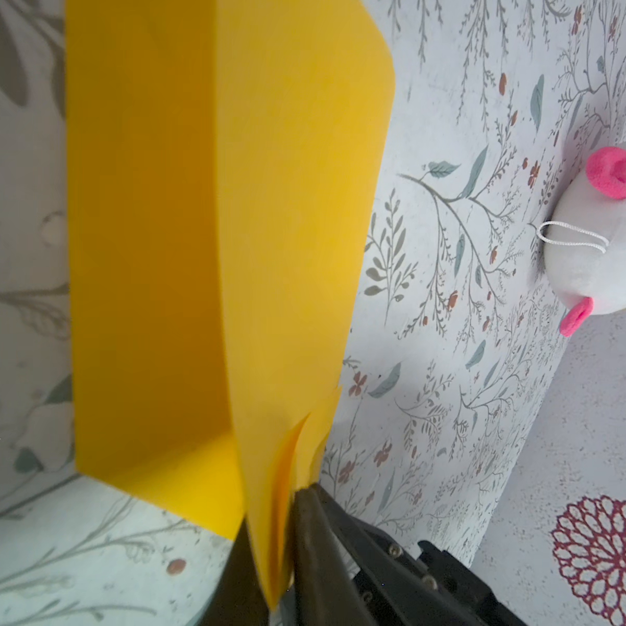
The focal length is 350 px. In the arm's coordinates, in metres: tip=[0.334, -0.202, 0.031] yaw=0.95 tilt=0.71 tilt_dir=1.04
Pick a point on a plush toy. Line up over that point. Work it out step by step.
Plush toy: at (618, 238)
Where the gripper would land: (223, 446)
Error right in the picture ~ 0.284 m
Error up in the picture ~ 0.033 m
Picture right, in the arm's axes = (cos(yaw), sin(yaw)) = (cos(0.95), sin(0.95)) = (0.582, 0.813)
Picture up, in the arm's axes = (-sin(yaw), cos(yaw)) = (-0.813, 0.582)
Move = error right * picture right + error up * picture up = 0.284 * (0.582, 0.813) + 0.033 * (-0.813, 0.582) = (0.138, 0.250) m
New position = tip + move = (0.334, -0.202) + (0.138, 0.250) = (0.472, 0.048) m
Distance to move = sqrt(0.138**2 + 0.250**2) = 0.286 m
Lined up before the move (within 0.02 m)? 0.286 >= 0.02, so no
